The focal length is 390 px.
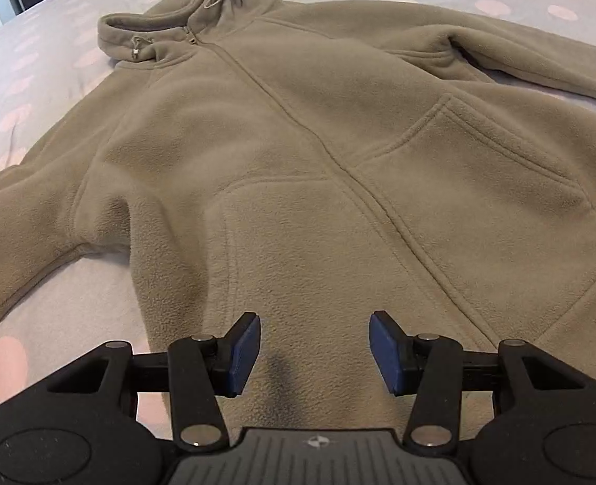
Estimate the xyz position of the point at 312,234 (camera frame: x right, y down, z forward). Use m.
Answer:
(0.009, -0.005, 0.256)

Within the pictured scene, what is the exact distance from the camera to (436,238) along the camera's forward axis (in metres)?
0.252

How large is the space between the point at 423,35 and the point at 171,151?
30.3 centimetres

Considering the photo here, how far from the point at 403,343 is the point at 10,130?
2.095 ft

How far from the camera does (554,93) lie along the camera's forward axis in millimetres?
368

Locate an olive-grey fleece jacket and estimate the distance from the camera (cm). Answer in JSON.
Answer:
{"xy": [315, 150], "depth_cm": 31.0}

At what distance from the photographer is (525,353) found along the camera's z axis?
3.40 inches

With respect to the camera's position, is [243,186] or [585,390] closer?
[585,390]

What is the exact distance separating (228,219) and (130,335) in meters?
0.114

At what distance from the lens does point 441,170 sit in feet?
0.929

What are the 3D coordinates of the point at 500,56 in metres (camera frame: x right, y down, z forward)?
(0.225, -0.209, 0.366)

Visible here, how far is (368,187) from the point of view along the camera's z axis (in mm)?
281

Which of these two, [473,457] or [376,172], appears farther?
[376,172]

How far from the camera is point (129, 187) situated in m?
0.287

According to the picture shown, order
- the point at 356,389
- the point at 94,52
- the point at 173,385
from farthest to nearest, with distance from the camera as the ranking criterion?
the point at 94,52 → the point at 356,389 → the point at 173,385

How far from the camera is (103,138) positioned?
35.5cm

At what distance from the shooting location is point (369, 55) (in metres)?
0.336

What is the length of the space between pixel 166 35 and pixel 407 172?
0.396 m
